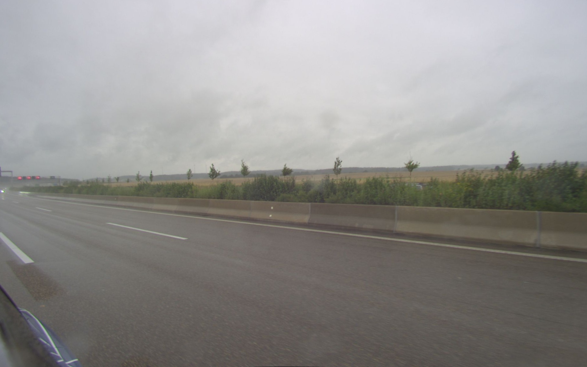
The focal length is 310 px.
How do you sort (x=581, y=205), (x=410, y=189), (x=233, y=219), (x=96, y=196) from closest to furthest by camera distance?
(x=581, y=205)
(x=410, y=189)
(x=233, y=219)
(x=96, y=196)

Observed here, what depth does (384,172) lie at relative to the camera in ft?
35.3

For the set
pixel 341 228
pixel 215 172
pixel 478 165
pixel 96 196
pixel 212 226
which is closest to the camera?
pixel 478 165

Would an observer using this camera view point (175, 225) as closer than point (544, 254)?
No

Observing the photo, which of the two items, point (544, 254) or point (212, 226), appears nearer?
point (544, 254)

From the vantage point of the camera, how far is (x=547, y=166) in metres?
8.01

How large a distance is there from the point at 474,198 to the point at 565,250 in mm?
2273

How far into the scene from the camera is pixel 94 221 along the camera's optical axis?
14027 mm

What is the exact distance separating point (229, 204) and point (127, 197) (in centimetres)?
1367

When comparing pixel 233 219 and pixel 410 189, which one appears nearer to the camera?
pixel 410 189

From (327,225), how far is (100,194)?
27.5 metres

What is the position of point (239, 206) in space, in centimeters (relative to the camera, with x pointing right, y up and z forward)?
(-243, -117, 1492)

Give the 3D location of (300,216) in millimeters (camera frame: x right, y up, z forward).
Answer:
(484, -1320, 12288)

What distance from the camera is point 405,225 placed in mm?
9371

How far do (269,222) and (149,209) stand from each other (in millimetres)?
12195

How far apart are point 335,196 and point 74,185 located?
136 ft

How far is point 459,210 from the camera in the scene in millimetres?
8526

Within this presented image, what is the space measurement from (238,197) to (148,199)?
9.69m

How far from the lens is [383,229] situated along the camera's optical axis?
9.78 m

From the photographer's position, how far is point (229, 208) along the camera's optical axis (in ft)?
50.7

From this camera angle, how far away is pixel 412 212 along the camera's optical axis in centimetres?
934

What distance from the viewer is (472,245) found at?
812 centimetres

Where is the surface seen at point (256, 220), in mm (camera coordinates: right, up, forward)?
(-1480, -1647, 13708)
